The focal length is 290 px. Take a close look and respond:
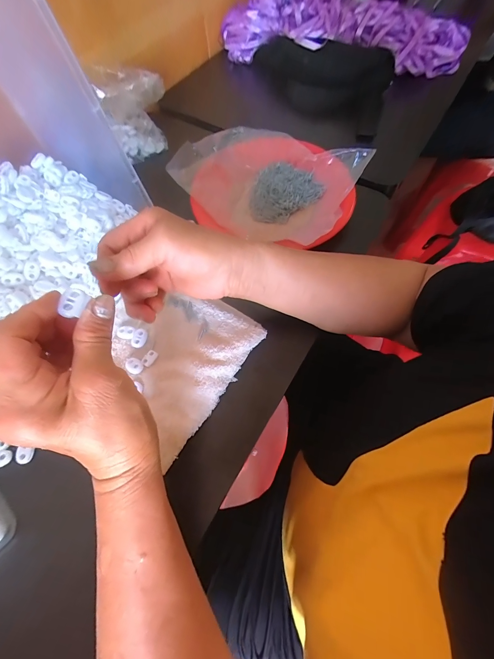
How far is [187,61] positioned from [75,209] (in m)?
0.587

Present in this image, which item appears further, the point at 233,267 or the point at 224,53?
the point at 224,53

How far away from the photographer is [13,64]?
0.289 m

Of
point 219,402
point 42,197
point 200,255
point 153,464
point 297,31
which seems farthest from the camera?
point 297,31

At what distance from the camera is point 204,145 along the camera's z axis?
429 mm

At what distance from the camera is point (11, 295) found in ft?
1.063

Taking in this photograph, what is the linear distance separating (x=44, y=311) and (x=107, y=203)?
0.921 ft

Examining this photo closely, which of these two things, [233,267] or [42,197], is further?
[42,197]

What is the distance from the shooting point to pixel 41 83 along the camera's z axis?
0.295m

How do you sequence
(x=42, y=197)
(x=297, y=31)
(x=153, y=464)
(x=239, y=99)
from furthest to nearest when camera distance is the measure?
(x=239, y=99), (x=297, y=31), (x=42, y=197), (x=153, y=464)

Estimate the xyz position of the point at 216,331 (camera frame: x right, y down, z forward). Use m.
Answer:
(-0.035, 0.002, 0.331)

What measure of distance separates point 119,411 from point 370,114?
0.761 m

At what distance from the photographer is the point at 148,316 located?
0.269m

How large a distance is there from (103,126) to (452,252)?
84.8cm

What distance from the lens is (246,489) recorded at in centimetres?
60.3

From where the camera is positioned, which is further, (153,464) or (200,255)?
(200,255)

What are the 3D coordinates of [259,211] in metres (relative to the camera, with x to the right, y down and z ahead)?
(0.019, -0.171, 0.420)

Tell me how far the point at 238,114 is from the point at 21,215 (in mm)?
571

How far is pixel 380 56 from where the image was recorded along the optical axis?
53.5 centimetres

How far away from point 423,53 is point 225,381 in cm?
76.1

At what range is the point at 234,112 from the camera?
695 mm

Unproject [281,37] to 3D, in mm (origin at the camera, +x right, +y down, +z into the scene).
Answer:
(65, -553, 546)

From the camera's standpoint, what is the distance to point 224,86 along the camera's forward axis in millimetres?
649
